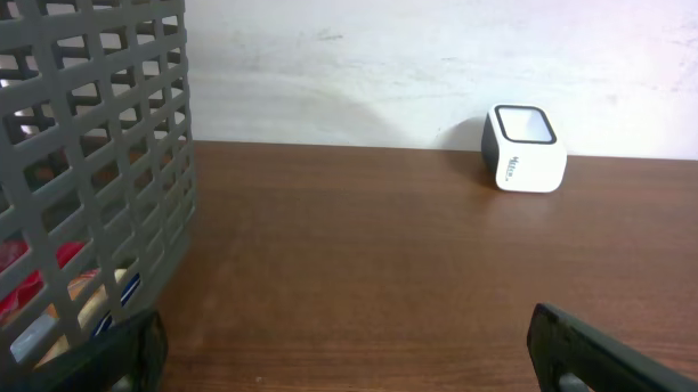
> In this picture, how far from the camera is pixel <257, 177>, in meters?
0.524 meters or so.
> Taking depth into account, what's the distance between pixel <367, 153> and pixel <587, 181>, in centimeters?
About 33.1 centimeters, straight-line.
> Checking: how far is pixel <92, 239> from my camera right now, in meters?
Roughly 0.208 meters from the viewpoint.
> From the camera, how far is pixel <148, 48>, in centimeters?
The depth is 24.1 centimeters.
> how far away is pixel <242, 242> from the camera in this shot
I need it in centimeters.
Depth: 39.6 centimeters.
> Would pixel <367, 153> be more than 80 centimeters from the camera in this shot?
No
